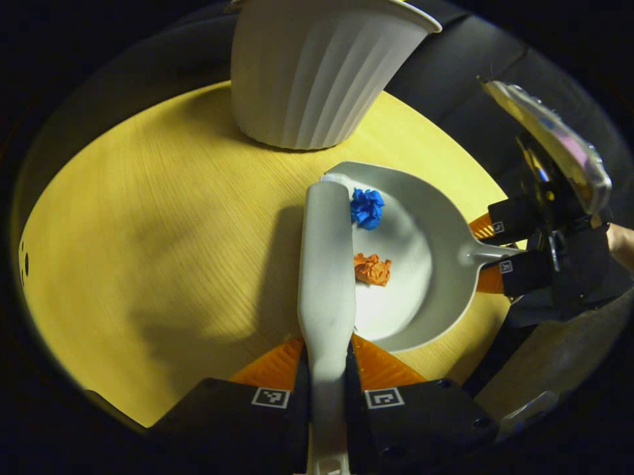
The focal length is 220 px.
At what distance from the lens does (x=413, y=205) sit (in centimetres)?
22.2

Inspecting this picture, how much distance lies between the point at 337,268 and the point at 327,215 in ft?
0.145

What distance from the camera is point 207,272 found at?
18.5 centimetres

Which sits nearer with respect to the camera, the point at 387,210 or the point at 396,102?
the point at 387,210

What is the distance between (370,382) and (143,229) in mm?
264

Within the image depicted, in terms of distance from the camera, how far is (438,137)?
0.361 meters

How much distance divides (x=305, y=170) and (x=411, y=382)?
25.4cm

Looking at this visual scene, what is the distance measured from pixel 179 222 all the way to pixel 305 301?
175mm

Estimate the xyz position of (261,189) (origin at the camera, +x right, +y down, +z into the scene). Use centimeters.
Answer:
(-6.3, -6.2, 23.0)

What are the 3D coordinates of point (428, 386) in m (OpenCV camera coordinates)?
(0.048, 0.074, 0.060)

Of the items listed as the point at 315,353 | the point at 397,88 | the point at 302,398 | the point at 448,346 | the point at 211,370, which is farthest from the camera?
the point at 397,88

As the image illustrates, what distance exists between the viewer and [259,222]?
216 mm

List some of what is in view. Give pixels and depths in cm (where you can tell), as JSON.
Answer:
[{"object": "white ribbed garbage bin", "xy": [314, 68]}, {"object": "small grey broom", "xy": [327, 264], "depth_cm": 13.1}, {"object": "blue wad", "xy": [367, 207], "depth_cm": 20.5}, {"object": "orange wad", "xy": [372, 269], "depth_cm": 18.8}, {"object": "desktop", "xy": [166, 231], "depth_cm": 18.9}]

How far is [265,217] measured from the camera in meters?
0.219

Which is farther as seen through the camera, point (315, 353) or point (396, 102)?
point (396, 102)

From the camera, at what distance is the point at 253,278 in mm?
192

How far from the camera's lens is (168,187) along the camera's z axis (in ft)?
0.682

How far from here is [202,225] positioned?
0.204 m
